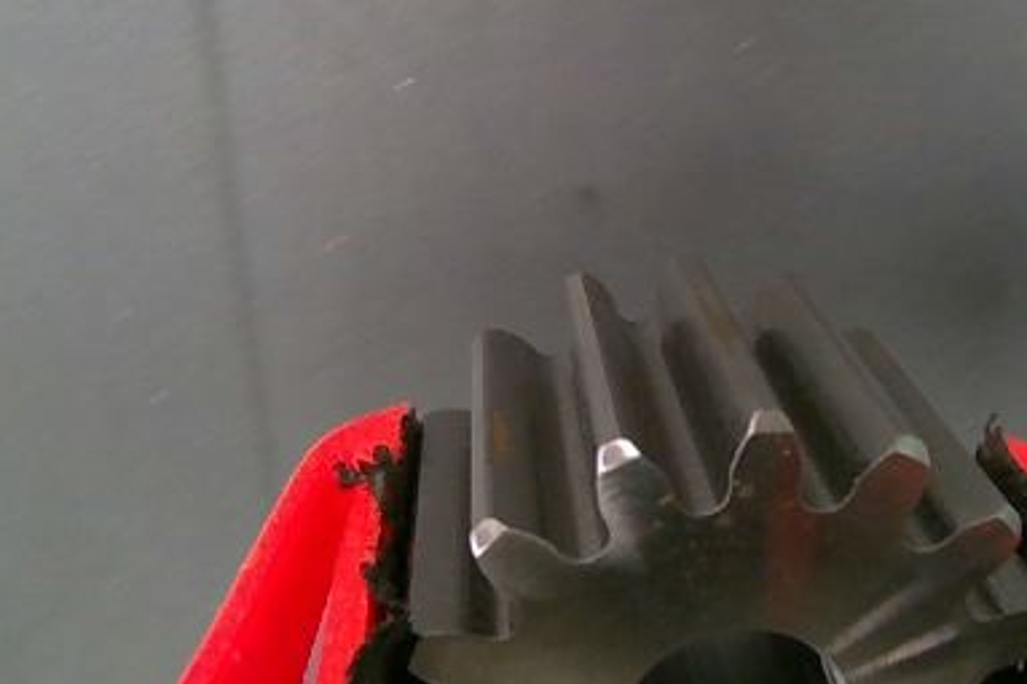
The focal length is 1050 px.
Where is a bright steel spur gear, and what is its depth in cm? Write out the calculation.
Pixel: (725, 594)
Edges: (414, 552), (1014, 552)
Size in the image = 1014 − 414 = 600 px
Physical size ≈ 4.3 cm
Distance from the camera = focal length × physical size ÷ size in the image = 1050 × 4.3 ÷ 600 = 7.5 cm
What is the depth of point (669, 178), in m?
0.17
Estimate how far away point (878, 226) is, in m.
0.17
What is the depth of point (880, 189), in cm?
16.7
